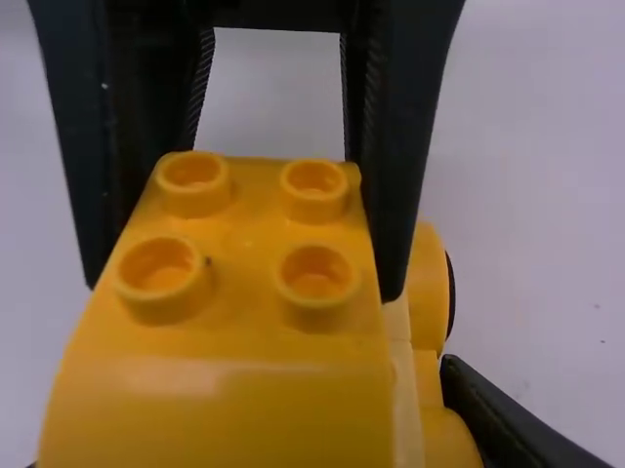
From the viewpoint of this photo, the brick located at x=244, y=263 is 46 mm away.
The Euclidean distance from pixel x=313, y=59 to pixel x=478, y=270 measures 141 mm.
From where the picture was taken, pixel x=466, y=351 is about 107 mm away.
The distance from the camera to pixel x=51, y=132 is 166 mm.
